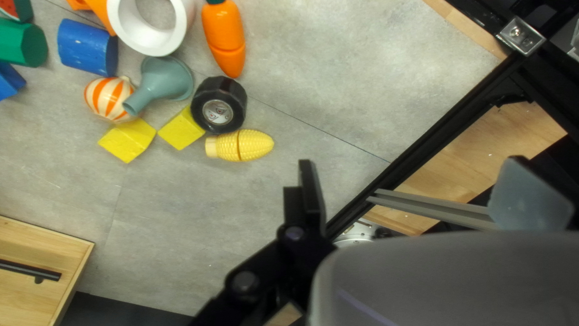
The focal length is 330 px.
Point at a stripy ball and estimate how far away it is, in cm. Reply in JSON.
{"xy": [107, 91], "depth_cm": 30.9}
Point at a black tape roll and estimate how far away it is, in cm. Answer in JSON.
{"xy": [220, 97], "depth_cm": 32.1}
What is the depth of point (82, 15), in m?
0.297
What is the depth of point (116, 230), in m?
0.534
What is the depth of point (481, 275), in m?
0.071
